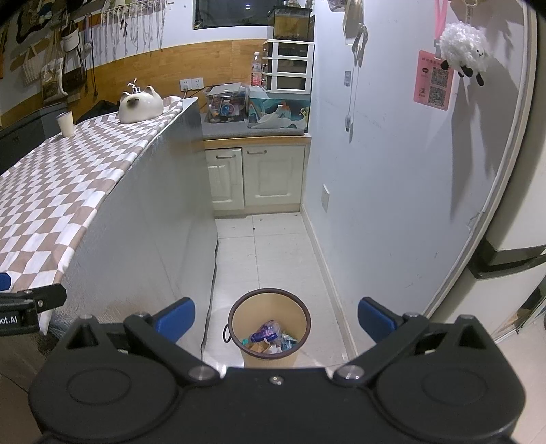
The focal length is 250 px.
- Checking: how far is the spot at (271, 64) from my camera right now?
Options: 41 inches | 73 inches
- 41 inches
- What's the range from the camera to the spot at (379, 235)?
Options: 27 inches | 13 inches
- 27 inches
- From the camera, how far is the spot at (357, 98)?
Options: 61 inches | 28 inches
- 28 inches
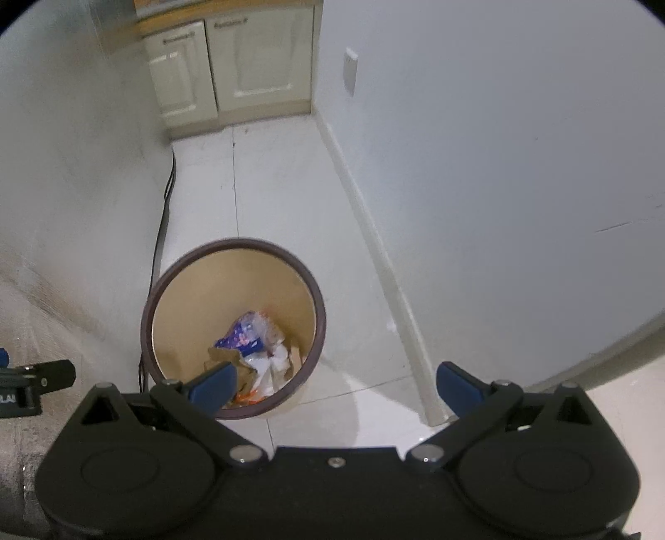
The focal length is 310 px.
- Checking: how far is the spot at (264, 105) from my camera right now?
Options: 62 inches | 103 inches | 38 inches | 23 inches
- 38 inches
- What's the range from the camera to the spot at (598, 194)?
Options: 7 inches | 38 inches | 12 inches | 21 inches
- 7 inches
- From the camera, how far is the spot at (494, 298)?
Options: 8 inches | 13 inches
- 13 inches
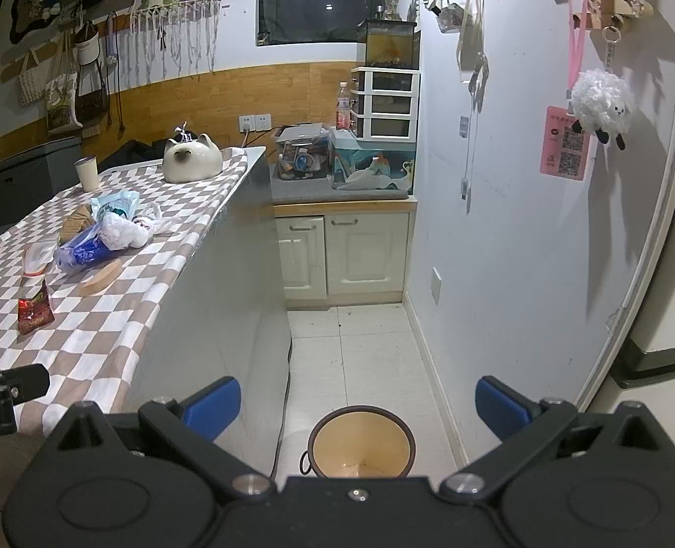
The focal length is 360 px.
- Checking: how far is the spot at (140, 439) from my camera right now? Round it.
- 3 inches.
- What's the range from the camera to the spot at (378, 258)?
Options: 62 inches | 31 inches | 122 inches
- 62 inches
- From the camera, how far is the spot at (70, 198)?
Options: 36 inches | 69 inches
- 36 inches
